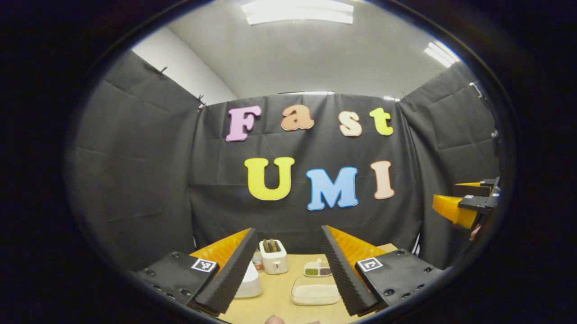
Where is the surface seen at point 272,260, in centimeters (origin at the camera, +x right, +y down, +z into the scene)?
(-8.2, 56.9, 58.4)

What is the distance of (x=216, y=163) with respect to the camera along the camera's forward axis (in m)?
1.067

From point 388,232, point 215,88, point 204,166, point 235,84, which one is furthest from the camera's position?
point 235,84

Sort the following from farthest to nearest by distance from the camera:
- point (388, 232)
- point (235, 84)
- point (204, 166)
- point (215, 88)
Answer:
point (235, 84) > point (215, 88) > point (204, 166) > point (388, 232)

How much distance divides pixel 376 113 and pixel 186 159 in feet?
5.596

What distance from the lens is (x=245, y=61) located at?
6.222 feet

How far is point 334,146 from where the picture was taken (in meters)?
1.027

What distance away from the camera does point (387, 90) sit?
2074mm

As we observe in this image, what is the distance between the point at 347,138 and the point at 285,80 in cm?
231.0

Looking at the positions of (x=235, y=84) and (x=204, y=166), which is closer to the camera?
(x=204, y=166)

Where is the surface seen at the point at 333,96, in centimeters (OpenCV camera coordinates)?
(40.4, -69.4, 111.1)

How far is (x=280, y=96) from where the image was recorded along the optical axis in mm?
1175

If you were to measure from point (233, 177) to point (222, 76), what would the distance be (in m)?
2.696

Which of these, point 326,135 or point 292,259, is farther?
point 326,135

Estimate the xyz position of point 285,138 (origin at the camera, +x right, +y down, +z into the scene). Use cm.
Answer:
(-2.4, -22.2, 107.2)

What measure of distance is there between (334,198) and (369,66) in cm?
258.5

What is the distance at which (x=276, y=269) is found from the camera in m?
0.575

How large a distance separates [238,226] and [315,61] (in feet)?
9.487

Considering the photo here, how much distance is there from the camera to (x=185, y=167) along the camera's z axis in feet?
3.250

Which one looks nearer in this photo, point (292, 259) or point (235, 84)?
point (292, 259)

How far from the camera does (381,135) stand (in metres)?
0.965

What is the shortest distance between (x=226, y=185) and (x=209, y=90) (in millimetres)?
2217

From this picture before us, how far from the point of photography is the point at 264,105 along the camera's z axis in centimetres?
115.9
